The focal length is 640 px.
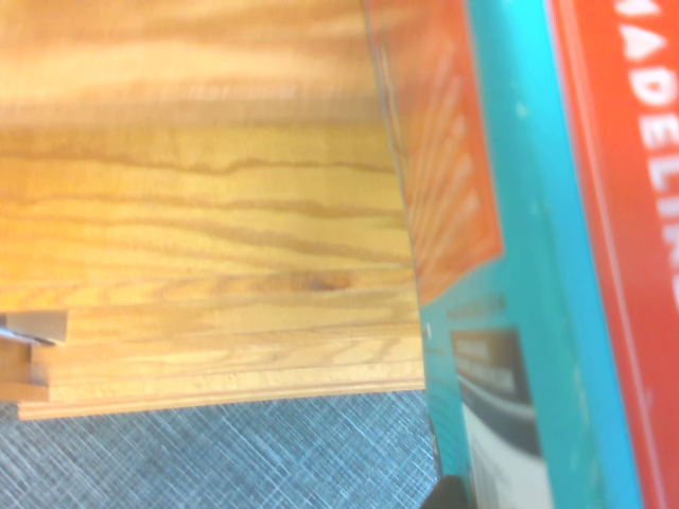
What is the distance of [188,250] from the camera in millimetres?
545

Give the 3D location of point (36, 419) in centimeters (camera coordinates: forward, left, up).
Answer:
(97.5, 45.7, -25.7)

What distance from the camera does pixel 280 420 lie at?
104.3 cm

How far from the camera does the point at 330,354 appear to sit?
0.984m

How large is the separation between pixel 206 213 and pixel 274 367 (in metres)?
0.468

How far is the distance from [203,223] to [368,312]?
48.6 centimetres

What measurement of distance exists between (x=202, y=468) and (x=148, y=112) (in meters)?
0.915

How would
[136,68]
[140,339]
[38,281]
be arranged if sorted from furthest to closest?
[140,339] > [38,281] > [136,68]

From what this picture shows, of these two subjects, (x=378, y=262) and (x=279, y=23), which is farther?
(x=378, y=262)

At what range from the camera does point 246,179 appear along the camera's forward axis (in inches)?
22.20

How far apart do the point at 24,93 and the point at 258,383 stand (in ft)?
2.687

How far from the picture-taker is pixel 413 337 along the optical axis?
1.000 metres

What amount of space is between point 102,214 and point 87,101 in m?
0.376

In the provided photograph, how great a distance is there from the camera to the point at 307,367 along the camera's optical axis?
976 millimetres

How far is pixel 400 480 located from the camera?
102.4 cm

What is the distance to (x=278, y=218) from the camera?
55.8 cm

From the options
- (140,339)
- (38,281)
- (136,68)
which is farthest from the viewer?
(140,339)

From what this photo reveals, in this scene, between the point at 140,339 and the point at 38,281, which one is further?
the point at 140,339

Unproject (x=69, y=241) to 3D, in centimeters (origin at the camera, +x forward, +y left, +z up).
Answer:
(53.9, 22.6, 0.6)

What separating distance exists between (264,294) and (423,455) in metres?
0.617

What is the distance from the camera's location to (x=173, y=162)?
0.562m

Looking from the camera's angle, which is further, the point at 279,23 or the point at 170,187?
the point at 170,187

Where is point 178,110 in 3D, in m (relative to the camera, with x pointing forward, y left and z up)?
(0.200, 0.050, 0.043)
